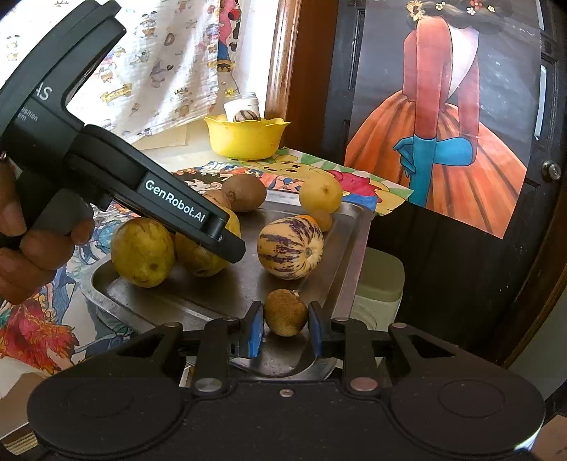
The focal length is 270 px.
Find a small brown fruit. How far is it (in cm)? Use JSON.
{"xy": [285, 312], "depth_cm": 13.2}
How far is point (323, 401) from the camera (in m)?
0.05
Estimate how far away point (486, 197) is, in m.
0.62
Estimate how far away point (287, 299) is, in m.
0.14
